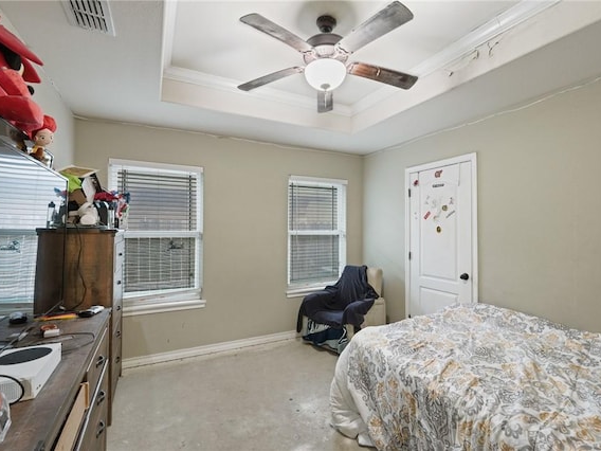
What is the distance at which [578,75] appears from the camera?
214 centimetres

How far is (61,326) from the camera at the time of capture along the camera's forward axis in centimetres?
160

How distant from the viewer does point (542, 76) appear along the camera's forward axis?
2161 millimetres

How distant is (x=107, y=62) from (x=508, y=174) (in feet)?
10.6

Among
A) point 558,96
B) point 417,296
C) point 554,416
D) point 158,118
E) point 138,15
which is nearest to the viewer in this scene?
point 554,416

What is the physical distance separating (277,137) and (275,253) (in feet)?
4.59

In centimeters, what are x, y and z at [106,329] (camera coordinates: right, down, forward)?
(-110, 59, 179)

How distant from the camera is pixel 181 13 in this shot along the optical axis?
198cm

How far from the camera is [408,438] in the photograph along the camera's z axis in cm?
169

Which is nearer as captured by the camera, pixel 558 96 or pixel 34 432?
pixel 34 432

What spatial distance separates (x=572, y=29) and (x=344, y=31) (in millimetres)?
1337

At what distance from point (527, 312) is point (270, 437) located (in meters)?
2.28

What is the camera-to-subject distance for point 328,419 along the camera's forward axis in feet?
7.43

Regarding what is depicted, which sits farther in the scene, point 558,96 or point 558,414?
point 558,96

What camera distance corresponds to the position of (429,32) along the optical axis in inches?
84.9

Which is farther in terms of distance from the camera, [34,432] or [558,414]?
[558,414]

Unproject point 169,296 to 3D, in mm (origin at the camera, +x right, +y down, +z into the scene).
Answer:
(-1399, 767, 3366)

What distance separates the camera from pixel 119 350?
2.70 m

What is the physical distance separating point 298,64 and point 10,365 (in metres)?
2.58

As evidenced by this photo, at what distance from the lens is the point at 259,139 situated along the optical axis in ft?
12.1

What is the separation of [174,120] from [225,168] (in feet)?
2.45

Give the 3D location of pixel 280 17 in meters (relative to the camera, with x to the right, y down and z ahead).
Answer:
(-0.13, -1.36, 2.04)

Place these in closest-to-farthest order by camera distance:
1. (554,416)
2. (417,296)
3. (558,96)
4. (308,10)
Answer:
(554,416) → (308,10) → (558,96) → (417,296)
